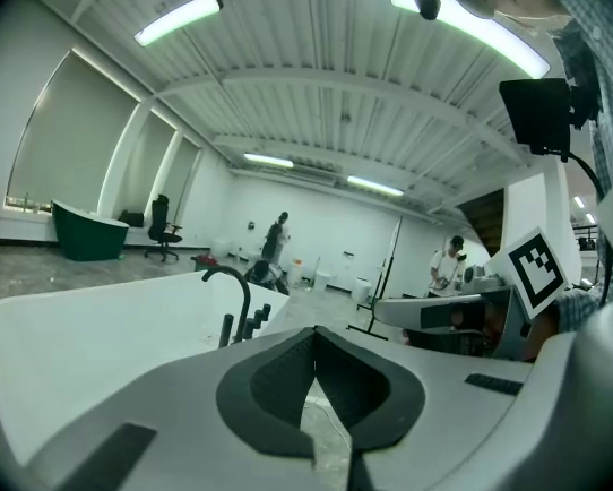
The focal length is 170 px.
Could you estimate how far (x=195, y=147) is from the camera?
341.9cm

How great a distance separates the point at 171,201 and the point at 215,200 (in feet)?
4.533

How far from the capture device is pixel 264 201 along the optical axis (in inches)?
191.26

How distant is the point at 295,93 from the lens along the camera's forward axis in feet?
6.199

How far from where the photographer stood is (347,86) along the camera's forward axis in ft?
4.568

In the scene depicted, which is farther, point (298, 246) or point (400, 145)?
point (298, 246)

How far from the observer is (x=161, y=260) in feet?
8.671

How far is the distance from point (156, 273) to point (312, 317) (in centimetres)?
251.6

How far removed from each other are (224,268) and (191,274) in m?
0.838

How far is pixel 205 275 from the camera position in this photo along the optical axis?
0.580 metres

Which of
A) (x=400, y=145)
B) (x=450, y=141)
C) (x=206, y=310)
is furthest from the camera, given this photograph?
(x=400, y=145)

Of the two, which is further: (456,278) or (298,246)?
(298,246)

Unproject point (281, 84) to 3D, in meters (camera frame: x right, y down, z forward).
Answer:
(-0.348, -2.151, 1.749)

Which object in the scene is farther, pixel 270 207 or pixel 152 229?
pixel 270 207

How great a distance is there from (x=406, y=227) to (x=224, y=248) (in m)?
5.121

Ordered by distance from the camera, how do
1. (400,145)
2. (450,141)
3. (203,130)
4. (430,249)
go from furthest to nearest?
(430,249) → (203,130) → (400,145) → (450,141)

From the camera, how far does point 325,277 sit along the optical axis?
4.098 metres

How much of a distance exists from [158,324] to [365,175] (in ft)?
13.481

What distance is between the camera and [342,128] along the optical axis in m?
2.420

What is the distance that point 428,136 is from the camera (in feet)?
6.191

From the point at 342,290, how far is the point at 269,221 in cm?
282.2

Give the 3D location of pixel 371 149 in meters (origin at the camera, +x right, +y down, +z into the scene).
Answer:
(1.184, -1.742, 2.751)

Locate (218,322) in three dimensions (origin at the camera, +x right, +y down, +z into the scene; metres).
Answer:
(-0.735, 0.654, 1.285)
